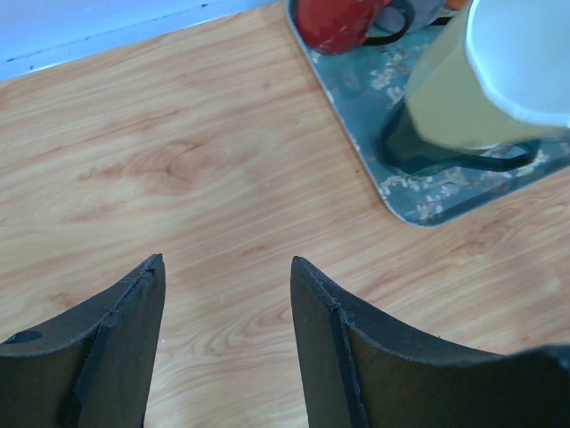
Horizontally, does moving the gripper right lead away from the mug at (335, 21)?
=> No
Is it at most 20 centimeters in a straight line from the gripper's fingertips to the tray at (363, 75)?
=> No
